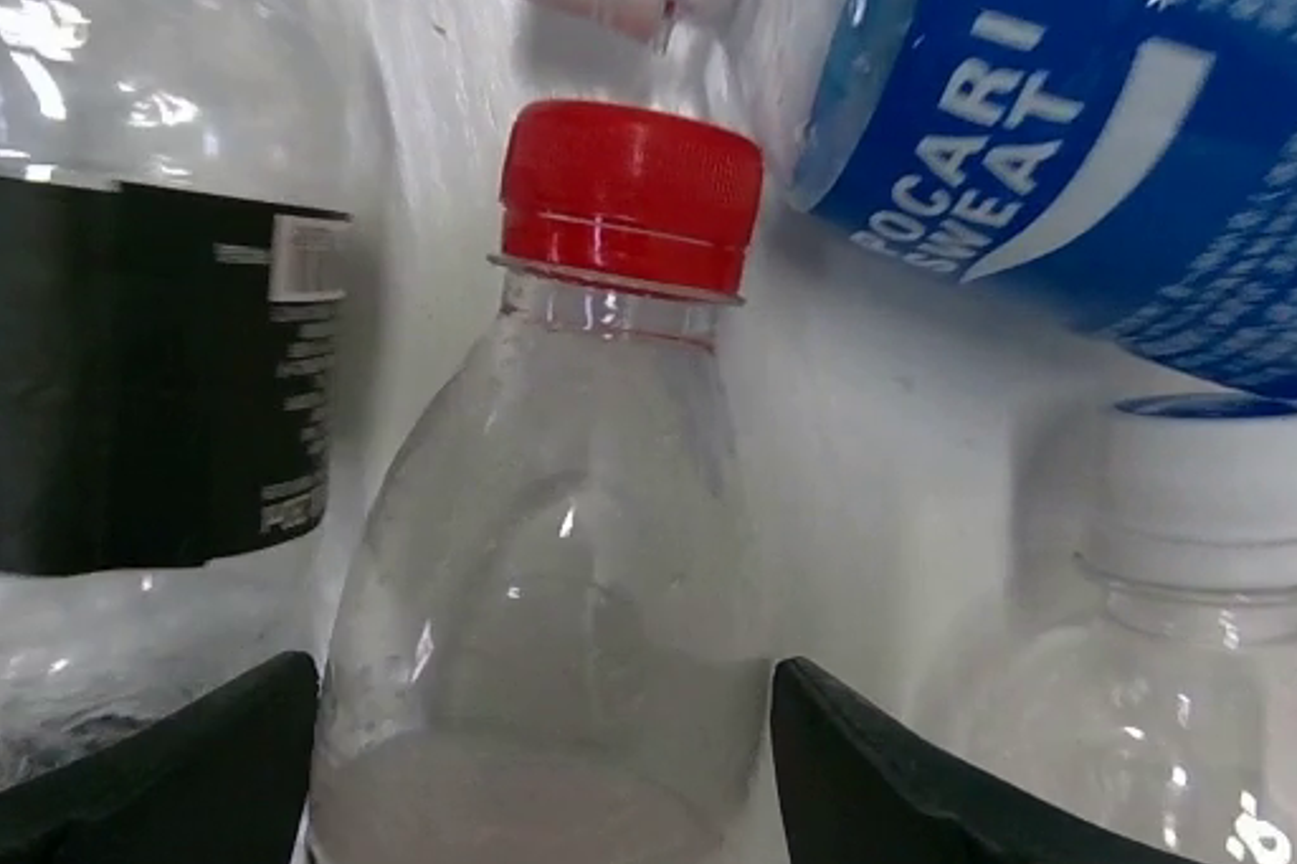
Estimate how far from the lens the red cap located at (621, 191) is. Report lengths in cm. approximately 11.3 centimetres
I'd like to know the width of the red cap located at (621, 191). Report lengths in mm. approximately 19 millimetres
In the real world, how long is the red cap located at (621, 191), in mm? approximately 31 millimetres
